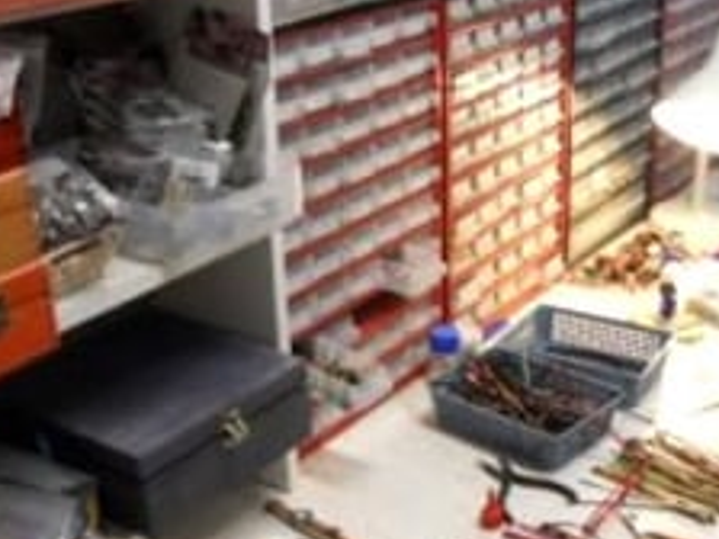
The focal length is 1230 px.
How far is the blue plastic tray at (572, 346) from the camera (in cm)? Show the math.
Opposite edges: (523, 316), (659, 377)
Physical span parallel to the image plane ~ 20.1 cm
Apparent span = sqrt((659 - 523)**2 + (377 - 316)**2) = 149 px
Distance = focal length * physical span / apparent span = 1230 * 20.1 / 149 = 165.9 cm
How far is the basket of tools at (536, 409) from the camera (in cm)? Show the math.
Opposite edges: (437, 377), (601, 438)
Physical span parallel to the image plane ~ 21.2 cm
Apparent span = sqrt((601 - 437)**2 + (438 - 377)**2) = 175 px
Distance = focal length * physical span / apparent span = 1230 * 21.2 / 175 = 149.0 cm
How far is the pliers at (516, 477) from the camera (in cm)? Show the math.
Opposite edges: (483, 499), (581, 499)
Physical span parallel to the image plane ~ 11.0 cm
Apparent span = 581 - 483 = 98 px
Distance = focal length * physical span / apparent span = 1230 * 11.0 / 98 = 138.1 cm
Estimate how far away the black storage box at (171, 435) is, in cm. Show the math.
Opposite edges: (0, 397), (308, 429)
Physical span parallel to the image plane ~ 29.8 cm
Apparent span = sqrt((308 - 0)**2 + (429 - 397)**2) = 310 px
Distance = focal length * physical span / apparent span = 1230 * 29.8 / 310 = 118.2 cm
